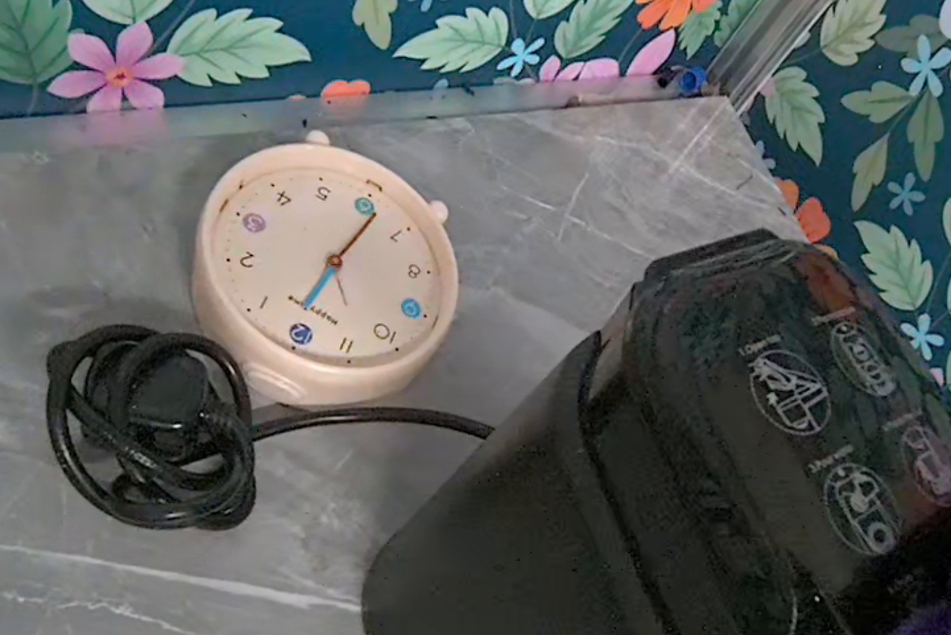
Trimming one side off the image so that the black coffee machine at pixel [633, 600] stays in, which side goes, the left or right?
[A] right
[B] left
[B]
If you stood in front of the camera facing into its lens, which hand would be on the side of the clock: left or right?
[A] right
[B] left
[A]
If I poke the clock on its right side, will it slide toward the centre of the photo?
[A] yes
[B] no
[B]
